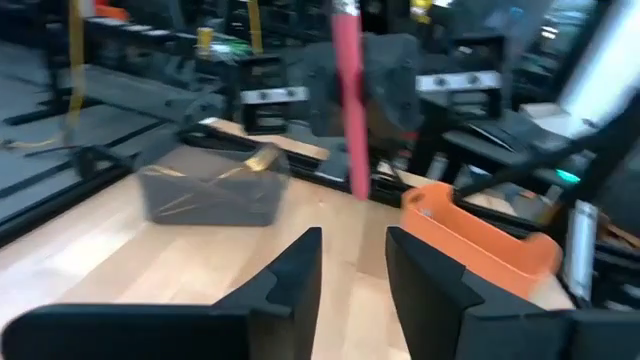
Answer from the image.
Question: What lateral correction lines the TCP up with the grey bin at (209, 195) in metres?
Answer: left 0.162

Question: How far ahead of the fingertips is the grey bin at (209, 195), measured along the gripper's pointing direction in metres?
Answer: 0.303

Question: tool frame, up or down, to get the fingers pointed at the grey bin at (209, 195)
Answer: down

